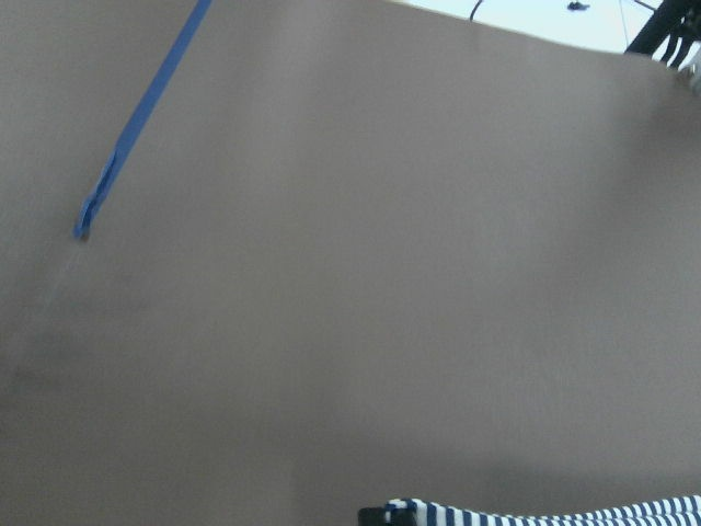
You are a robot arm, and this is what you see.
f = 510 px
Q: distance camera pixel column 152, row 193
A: It's roughly 28.0 centimeters from the lens.
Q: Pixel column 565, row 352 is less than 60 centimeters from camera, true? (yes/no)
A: yes
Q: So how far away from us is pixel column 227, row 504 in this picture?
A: Somewhere near 20.9 centimeters.
